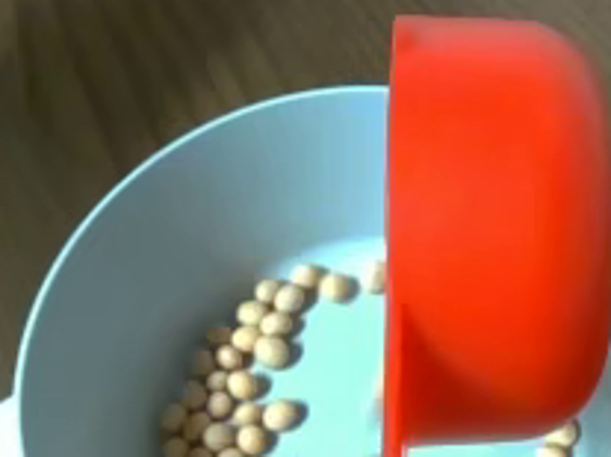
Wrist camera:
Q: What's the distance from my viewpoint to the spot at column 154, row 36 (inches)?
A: 13.8
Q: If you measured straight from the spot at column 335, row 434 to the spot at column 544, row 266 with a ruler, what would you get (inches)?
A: 4.3
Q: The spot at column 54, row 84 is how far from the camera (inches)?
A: 13.7
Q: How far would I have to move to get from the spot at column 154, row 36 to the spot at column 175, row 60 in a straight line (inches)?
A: 0.6
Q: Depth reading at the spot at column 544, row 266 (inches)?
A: 4.3
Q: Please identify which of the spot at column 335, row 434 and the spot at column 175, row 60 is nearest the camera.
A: spot at column 335, row 434
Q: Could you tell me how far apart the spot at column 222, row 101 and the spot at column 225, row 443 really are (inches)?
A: 5.9
